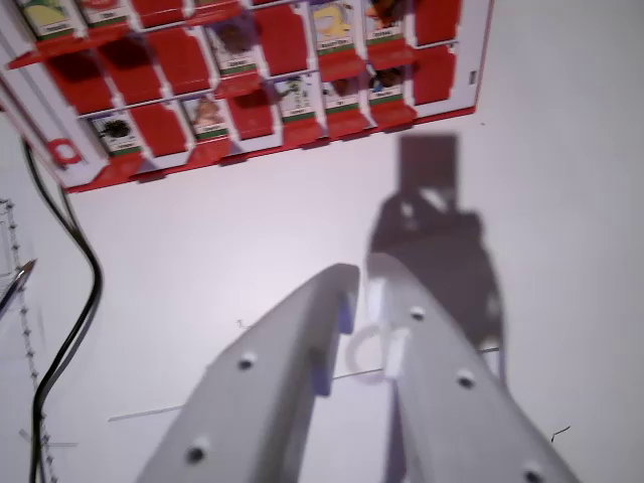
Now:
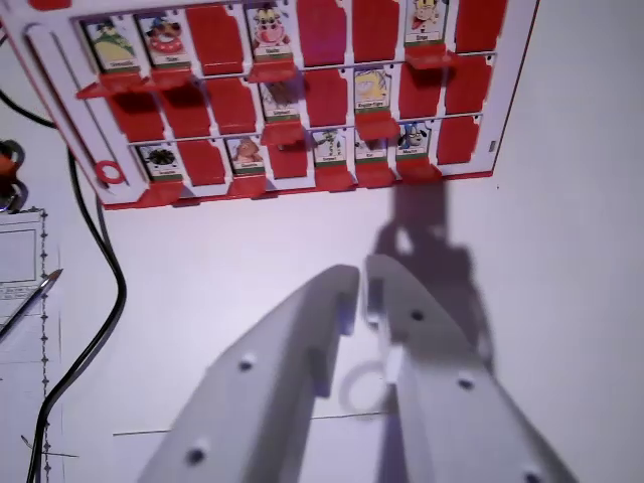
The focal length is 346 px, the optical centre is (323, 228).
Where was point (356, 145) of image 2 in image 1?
[324, 92]
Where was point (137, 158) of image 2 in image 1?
[90, 132]
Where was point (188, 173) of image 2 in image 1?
[147, 143]
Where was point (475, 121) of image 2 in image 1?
[450, 50]
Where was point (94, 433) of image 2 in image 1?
[90, 421]
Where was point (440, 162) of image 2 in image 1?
[417, 102]
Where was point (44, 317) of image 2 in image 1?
[24, 311]
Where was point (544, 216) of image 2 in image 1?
[535, 151]
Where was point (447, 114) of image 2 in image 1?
[418, 45]
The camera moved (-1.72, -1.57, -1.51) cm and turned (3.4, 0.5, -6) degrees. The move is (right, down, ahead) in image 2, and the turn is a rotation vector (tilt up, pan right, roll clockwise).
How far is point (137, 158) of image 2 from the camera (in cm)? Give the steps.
In image 1: (90, 132)
Lens distortion: small
Corrected for the turn = (90, 132) rotated by (-3.4, -0.5, 6) degrees = (100, 130)
Parallax in x = 100 - 137 = -37 px
Pixels from centre = 100 - 323 = -223 px
Depth = (focal length * move right - pixels from centre * move ahead) / parallax = (346 * (-1.72) - (-223) * (-1.51)) / (-37) = (-595.12 - 336.73) / (-37) = -931.85 / (-37) = 25.2 cm
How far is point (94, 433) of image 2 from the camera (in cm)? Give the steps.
In image 1: (90, 421)
Lens distortion: small
Corrected for the turn = (90, 421) rotated by (-3.4, -0.5, 6) degrees = (57, 423)
Parallax in x = 57 - 94 = -37 px
Pixels from centre = 57 - 323 = -266 px
Depth = (focal length * move right - pixels from centre * move ahead) / parallax = (346 * (-1.72) - (-266) * (-1.51)) / (-37) = (-595.12 - 401.66) / (-37) = -996.78 / (-37) = 26.9 cm
